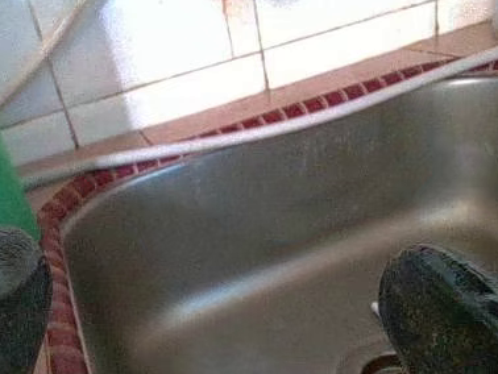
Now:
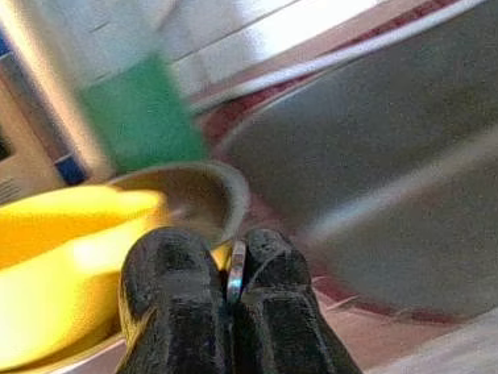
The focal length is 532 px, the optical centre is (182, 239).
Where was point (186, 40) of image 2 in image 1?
[58, 95]
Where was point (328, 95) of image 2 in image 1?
[194, 180]
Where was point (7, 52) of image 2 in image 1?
out of view
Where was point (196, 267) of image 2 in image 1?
on the gripper
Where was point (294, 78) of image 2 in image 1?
[160, 158]
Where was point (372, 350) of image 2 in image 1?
out of view
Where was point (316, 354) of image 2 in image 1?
on the gripper
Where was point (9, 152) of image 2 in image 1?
out of view
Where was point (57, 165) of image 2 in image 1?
out of view
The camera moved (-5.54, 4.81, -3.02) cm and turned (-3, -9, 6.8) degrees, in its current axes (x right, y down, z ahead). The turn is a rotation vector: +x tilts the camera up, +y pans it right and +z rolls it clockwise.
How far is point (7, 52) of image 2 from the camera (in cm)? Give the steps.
In image 1: out of view, so can't triangulate
Estimated depth ≈ 30.8 cm
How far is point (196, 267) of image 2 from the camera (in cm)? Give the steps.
In image 1: it moves with the camera, so can't triangulate
Estimated depth ≈ 9.2 cm
